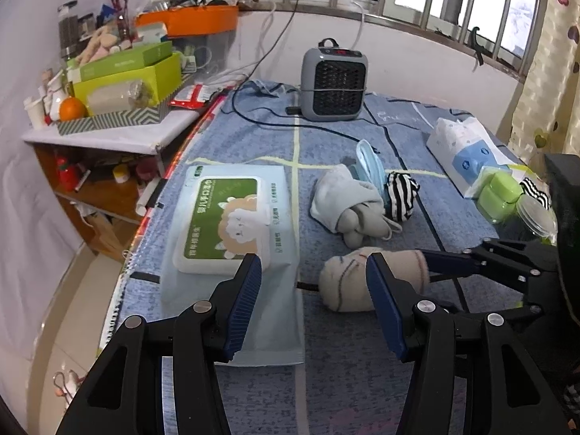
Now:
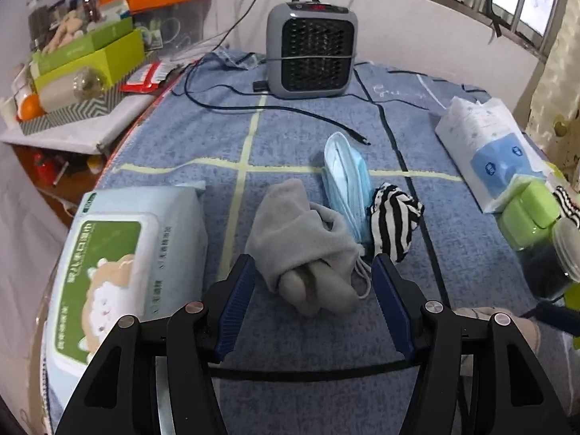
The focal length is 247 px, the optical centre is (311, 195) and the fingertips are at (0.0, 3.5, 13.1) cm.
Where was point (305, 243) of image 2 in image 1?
[354, 193]
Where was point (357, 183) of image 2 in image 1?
[377, 170]
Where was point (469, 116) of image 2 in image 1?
[450, 131]
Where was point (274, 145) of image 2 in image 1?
[314, 152]
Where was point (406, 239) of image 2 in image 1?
[410, 200]
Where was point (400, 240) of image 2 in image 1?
[407, 200]
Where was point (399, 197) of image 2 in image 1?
[404, 176]
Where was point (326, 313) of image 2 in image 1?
[369, 238]
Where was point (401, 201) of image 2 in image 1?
[406, 178]
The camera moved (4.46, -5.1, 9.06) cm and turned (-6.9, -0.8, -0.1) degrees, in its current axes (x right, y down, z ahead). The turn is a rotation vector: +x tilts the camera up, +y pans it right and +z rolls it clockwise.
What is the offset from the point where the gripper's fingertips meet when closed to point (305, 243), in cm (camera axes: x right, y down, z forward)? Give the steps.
Match in image 1: (354, 193)
Lens distortion: small
With the camera's turn undone = (354, 193) rotated by (6.9, 0.8, 0.1) degrees = (358, 163)
Disparity in y = 163 - 243 = -80 px
Pixels from centre = 163 - 195 = -32 px
Depth = (focal length * move down - pixels from centre * move ahead) / disparity = (247 * (-5.1) - (-32) * 9.06) / (-80) = (-1259.7 - (-289.92)) / (-80) = -969.78 / (-80) = 12.1 cm
Right of the camera = (x - centre x) * depth / focal length = (305 - 311) * 12.1 / 247 = -0.3 cm
Down from the camera = (y - centre y) * depth / focal length = (243 - 195) * 12.1 / 247 = 2.4 cm
Offset = (right, down, depth) - fingertips = (-0.3, 2.4, 12.1) - (0.0, 3.5, 13.1) = (-0.3, -1.1, -1.0) cm
Is that point where the fingertips would close? maybe
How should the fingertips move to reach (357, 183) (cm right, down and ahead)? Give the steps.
Match in image 1: (377, 170)
Lens distortion: small
With the camera's turn undone = (377, 170) rotated by (6.9, 0.8, 0.1) degrees = (382, 139)
Disparity in y = 139 - 183 = -44 px
Pixels from centre = 139 - 195 = -56 px
Depth = (focal length * move down - pixels from centre * move ahead) / disparity = (247 * (-5.1) - (-56) * 9.06) / (-44) = (-1259.7 - (-507.36)) / (-44) = -752.34 / (-44) = 17.1 cm
Right of the camera = (x - centre x) * depth / focal length = (357 - 311) * 17.1 / 247 = 3.2 cm
Down from the camera = (y - centre y) * depth / focal length = (183 - 195) * 17.1 / 247 = -0.8 cm
Offset = (right, down, depth) - fingertips = (3.2, -0.8, 17.1) - (0.0, 3.5, 13.1) = (3.2, -4.3, 4.0) cm
Is that point where the fingertips would close? no
